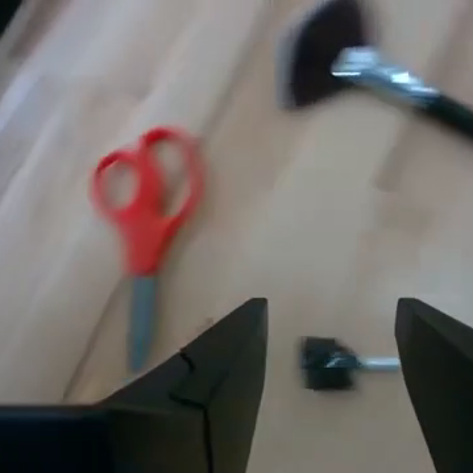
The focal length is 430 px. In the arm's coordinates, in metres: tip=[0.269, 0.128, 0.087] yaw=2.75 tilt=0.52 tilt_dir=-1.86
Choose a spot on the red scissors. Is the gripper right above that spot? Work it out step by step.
Red scissors: pixel (148, 227)
Spot straight below the gripper: (330, 314)
Offset right in the picture ≈ -0.091 m
Offset up in the picture ≈ 0.043 m
Picture right, in the arm's axes = (cos(yaw), sin(yaw)) = (cos(2.75), sin(2.75)) = (-0.924, 0.382)
Picture up, in the arm's axes = (-sin(yaw), cos(yaw)) = (-0.382, -0.924)
Move = offset right * picture right + offset up * picture up = -0.091 * (-0.924, 0.382) + 0.043 * (-0.382, -0.924) = (0.068, -0.074) m
Target = tip + move = (0.269, 0.128) + (0.068, -0.074) = (0.337, 0.054) m
Length of the move = sqrt(0.068^2 + (-0.074)^2) = 0.100 m
Lined up (within 0.02 m)? 0.100 >= 0.02, so no
